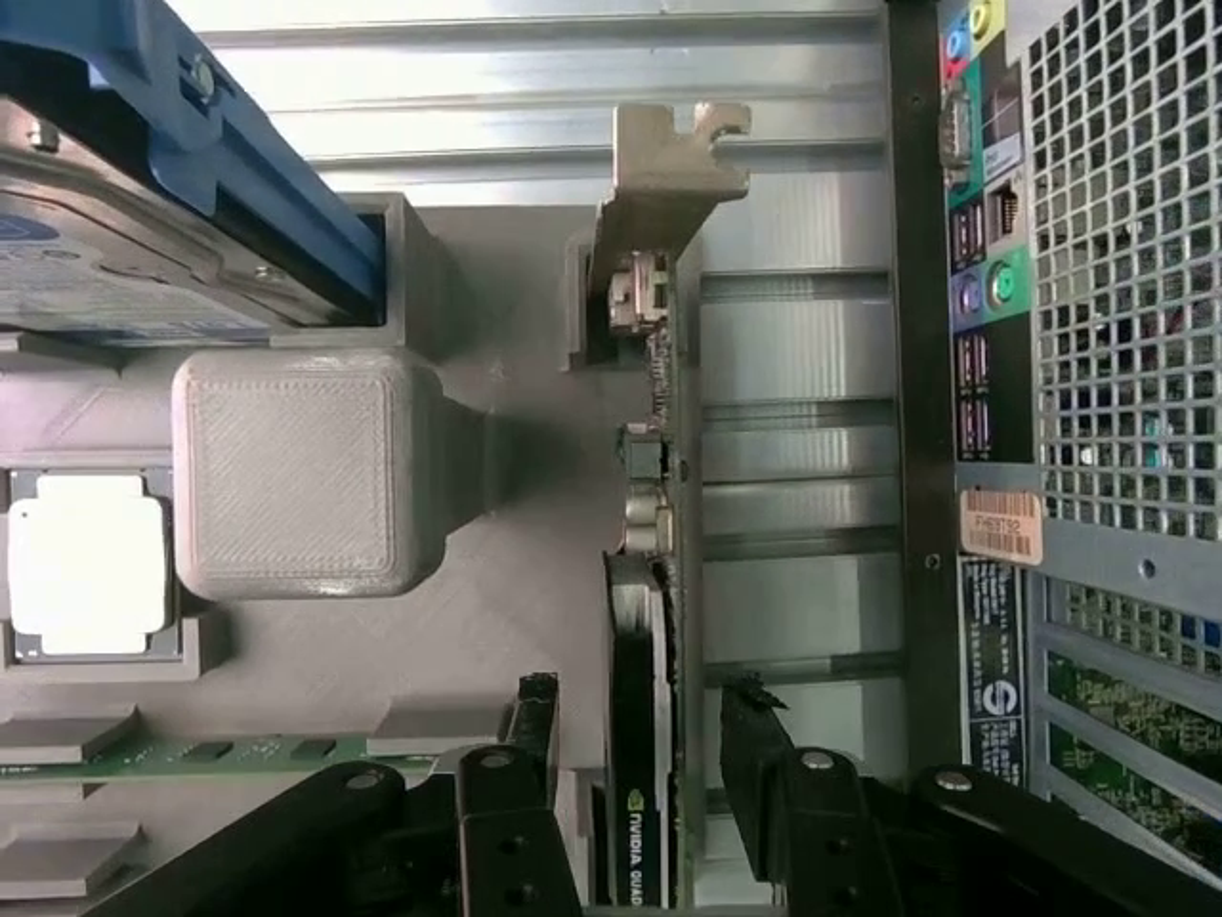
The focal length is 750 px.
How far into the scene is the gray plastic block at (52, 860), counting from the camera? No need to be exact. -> Roughly 8 in.
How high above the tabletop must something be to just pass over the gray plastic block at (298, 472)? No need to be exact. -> Roughly 6 in.
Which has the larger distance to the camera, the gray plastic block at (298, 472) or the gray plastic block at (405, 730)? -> The gray plastic block at (405, 730).
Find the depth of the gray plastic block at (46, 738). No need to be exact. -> Roughly 8 in.
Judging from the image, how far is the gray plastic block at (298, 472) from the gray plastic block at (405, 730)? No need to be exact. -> Roughly 6 in.
